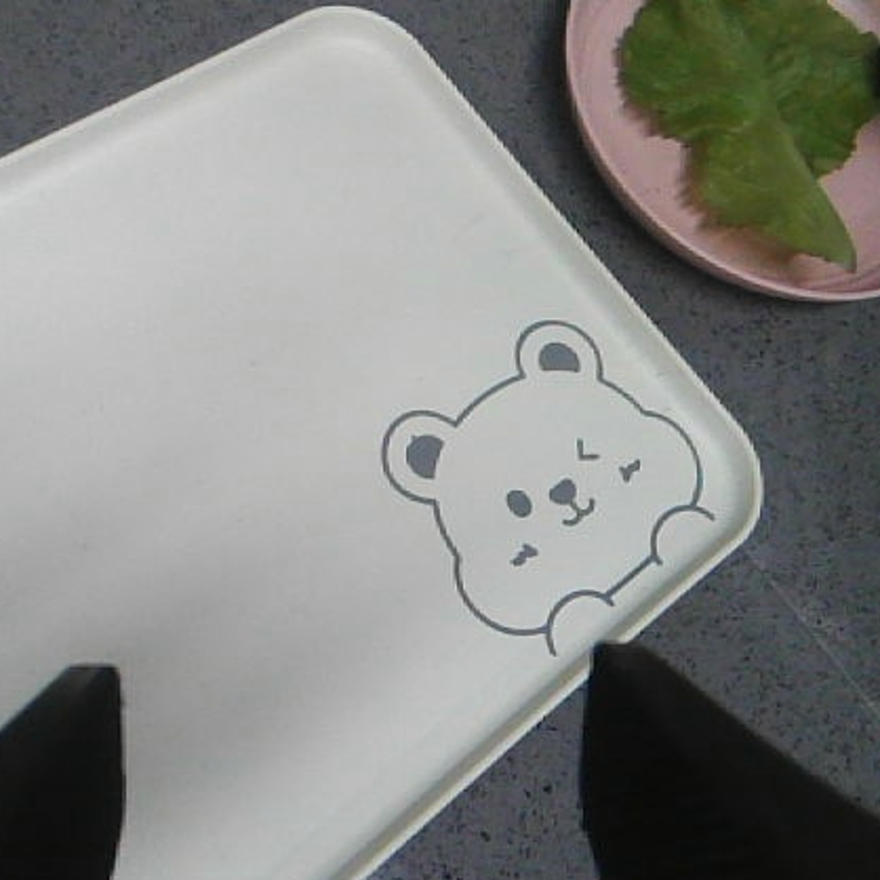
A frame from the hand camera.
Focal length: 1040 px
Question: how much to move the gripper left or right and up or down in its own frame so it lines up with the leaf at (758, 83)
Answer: Move the gripper 7.1 in right and 2.3 in up.

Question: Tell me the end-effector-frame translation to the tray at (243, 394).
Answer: Measured from the fingertips in the gripper frame, the tray at (243, 394) lies 1.3 in left, 1.6 in down and 10.0 in forward.

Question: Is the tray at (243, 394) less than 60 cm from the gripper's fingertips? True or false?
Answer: True

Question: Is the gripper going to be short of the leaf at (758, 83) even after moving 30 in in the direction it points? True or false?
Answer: False

